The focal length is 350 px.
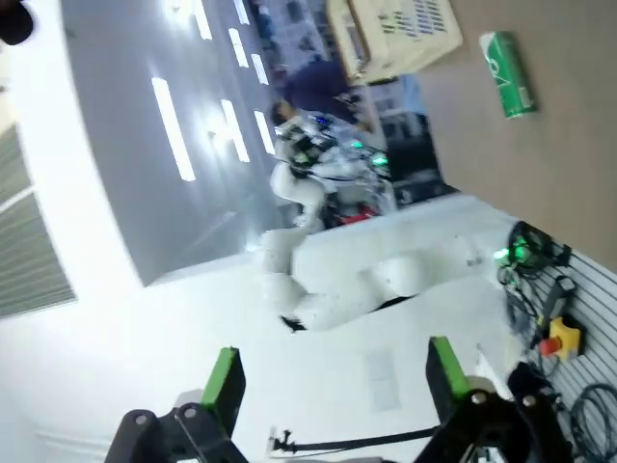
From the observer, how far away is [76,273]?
2010 millimetres

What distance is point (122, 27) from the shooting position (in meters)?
2.329

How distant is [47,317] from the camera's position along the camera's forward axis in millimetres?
2166

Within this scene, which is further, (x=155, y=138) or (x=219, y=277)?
(x=155, y=138)

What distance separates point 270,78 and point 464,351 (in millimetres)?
5167

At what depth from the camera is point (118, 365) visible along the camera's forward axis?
7.282 feet

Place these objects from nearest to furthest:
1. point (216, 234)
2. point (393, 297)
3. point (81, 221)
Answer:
point (393, 297) → point (81, 221) → point (216, 234)

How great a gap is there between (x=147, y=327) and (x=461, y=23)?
225.7 centimetres

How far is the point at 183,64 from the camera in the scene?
3.450 m

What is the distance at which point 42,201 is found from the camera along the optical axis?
1.876m

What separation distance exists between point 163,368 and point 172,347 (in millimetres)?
222

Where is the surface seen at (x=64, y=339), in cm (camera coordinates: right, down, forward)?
(-181.7, 74.9, 220.5)

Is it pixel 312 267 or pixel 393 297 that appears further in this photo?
pixel 312 267

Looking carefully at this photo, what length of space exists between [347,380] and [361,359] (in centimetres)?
19.2

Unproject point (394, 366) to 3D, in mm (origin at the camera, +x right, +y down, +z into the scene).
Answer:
(615, 808, 2129)

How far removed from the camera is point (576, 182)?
15.62 inches

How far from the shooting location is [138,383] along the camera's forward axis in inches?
88.87

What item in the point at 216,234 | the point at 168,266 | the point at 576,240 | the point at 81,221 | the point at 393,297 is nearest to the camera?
the point at 576,240

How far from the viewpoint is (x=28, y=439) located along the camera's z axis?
8.808ft

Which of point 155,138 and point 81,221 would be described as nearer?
point 81,221

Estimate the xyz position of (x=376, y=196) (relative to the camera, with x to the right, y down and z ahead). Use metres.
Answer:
(0.665, -0.395, 2.988)

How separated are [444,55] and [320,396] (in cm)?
213.5

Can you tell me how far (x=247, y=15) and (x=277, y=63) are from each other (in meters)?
1.065
